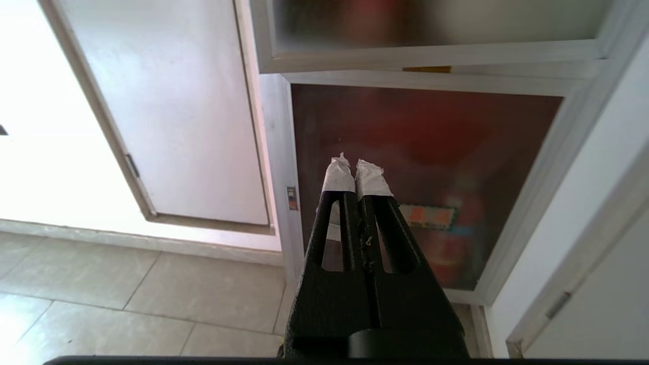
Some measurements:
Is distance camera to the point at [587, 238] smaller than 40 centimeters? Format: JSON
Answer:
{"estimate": false}
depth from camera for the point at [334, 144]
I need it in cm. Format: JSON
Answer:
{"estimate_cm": 78.6}
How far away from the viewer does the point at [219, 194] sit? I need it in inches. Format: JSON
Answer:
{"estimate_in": 49.4}
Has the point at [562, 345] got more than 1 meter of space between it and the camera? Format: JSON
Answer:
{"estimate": false}
